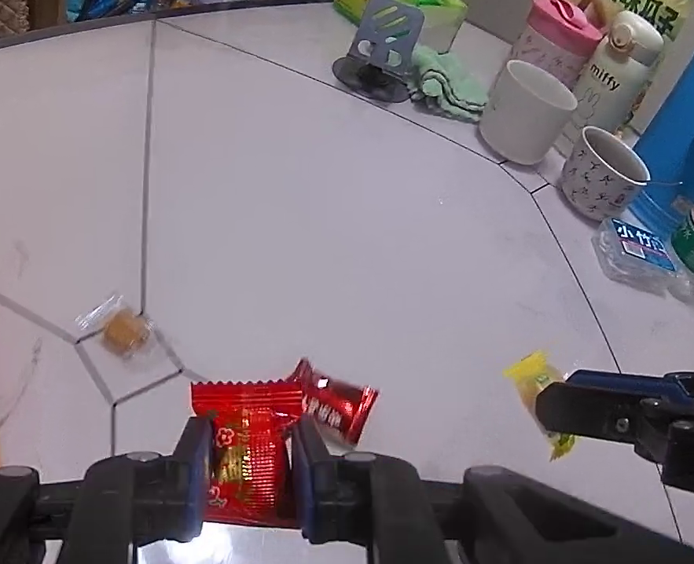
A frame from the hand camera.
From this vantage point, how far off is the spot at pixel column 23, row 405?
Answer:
269 mm
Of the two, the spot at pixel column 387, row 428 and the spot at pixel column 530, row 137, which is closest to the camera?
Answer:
the spot at pixel column 387, row 428
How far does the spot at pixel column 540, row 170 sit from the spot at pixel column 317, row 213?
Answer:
301 mm
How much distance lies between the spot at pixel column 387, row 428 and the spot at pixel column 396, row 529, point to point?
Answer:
268 mm
